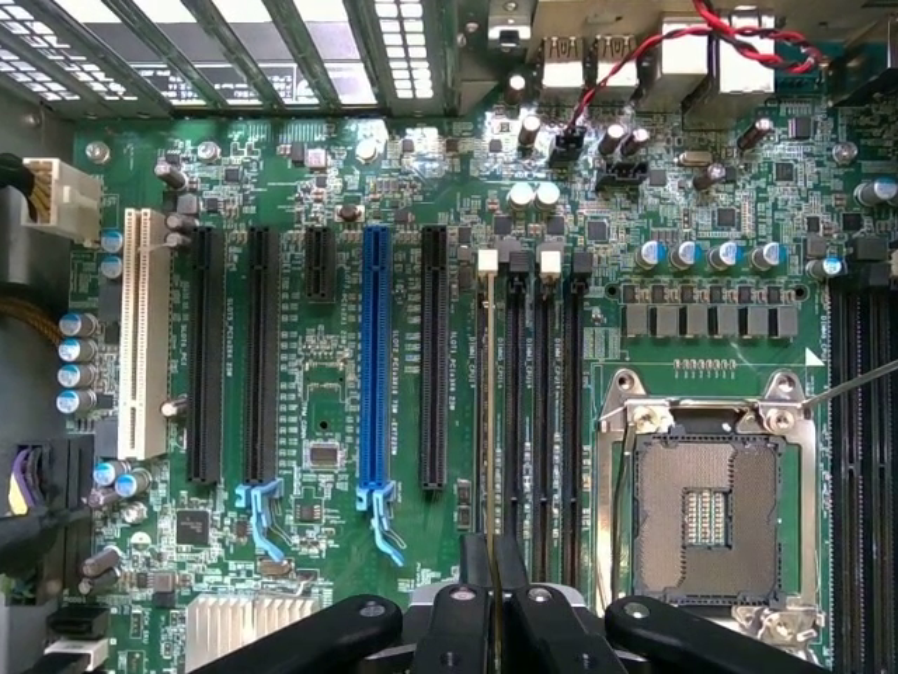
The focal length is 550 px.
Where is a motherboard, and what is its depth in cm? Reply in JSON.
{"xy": [379, 340], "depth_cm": 19.3}
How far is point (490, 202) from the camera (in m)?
0.20
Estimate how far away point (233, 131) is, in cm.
20.4
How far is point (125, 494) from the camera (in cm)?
19.3
